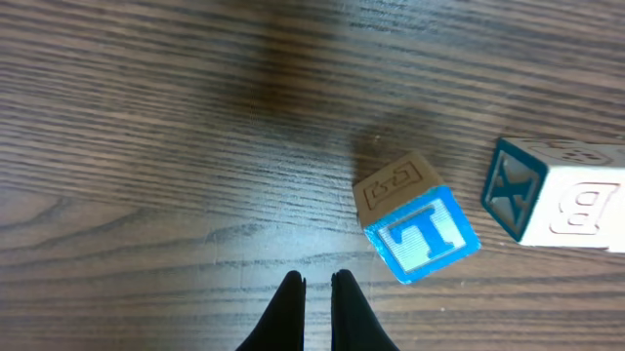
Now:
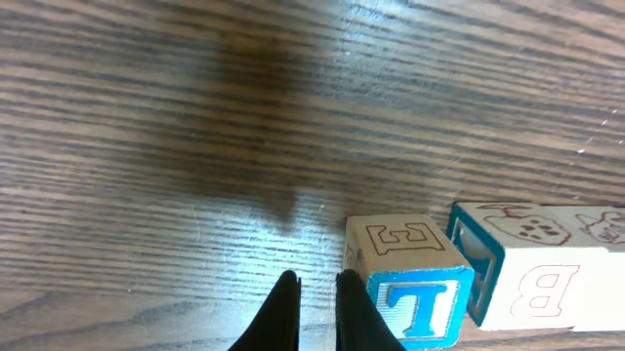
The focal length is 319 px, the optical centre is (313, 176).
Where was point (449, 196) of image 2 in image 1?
[495, 131]
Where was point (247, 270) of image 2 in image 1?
[307, 196]
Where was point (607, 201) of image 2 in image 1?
out of view
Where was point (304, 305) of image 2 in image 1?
[354, 232]
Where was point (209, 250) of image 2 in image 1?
[275, 175]
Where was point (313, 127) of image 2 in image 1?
[375, 61]
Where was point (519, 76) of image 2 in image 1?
[570, 13]
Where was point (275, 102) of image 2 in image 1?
[343, 38]
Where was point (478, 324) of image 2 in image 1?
[517, 239]
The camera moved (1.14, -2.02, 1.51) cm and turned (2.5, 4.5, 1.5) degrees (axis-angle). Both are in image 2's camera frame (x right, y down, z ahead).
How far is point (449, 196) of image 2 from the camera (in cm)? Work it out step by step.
Same point in image 1: (495, 131)
Lens distortion: small
Without the rotation = (495, 131) rotated by (-2.5, -4.5, -1.5) degrees = (461, 142)
Disparity in y = 142 - 196 = -54 px
Pixels from centre = 142 - 176 = -34 px
Depth = (focal length × move down - pixels from centre × move ahead) / disparity = (319 × (-2.02) - (-34) × 1.51) / (-54) = (-644.38 - (-51.34)) / (-54) = -593.04 / (-54) = 11.0 cm
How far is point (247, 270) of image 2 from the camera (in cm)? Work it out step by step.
Same point in image 1: (307, 196)
Lens distortion: small
Without the rotation = (307, 196) rotated by (-2.5, -4.5, -1.5) degrees = (282, 211)
Disparity in y = 211 - 270 = -59 px
Pixels from centre = 211 - 176 = 35 px
Depth = (focal length × move down - pixels from centre × move ahead) / disparity = (319 × (-2.02) - 35 × 1.51) / (-59) = (-644.38 - 52.85) / (-59) = -697.23 / (-59) = 11.8 cm
